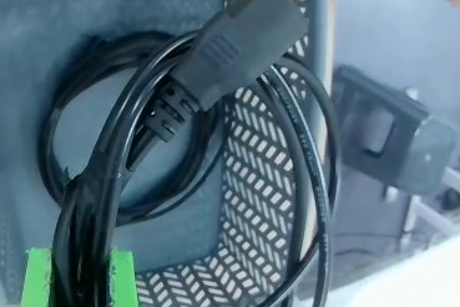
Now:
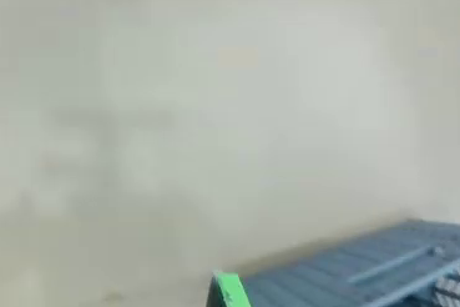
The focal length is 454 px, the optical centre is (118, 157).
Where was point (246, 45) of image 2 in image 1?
out of view
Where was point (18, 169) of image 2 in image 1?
out of view
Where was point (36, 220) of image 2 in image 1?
out of view
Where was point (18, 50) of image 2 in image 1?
out of view
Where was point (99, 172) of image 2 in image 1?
out of view
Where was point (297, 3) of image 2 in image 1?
out of view
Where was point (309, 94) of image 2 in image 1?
out of view
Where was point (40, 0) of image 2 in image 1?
out of view
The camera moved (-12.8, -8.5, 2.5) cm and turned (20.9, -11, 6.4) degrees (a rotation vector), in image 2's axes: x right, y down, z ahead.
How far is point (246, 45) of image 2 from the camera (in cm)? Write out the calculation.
In image 1: out of view, so can't triangulate
Depth by eye ≈ 32.2 cm
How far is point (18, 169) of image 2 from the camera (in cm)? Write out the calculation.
In image 1: out of view, so can't triangulate
Depth by eye ≈ 31.0 cm
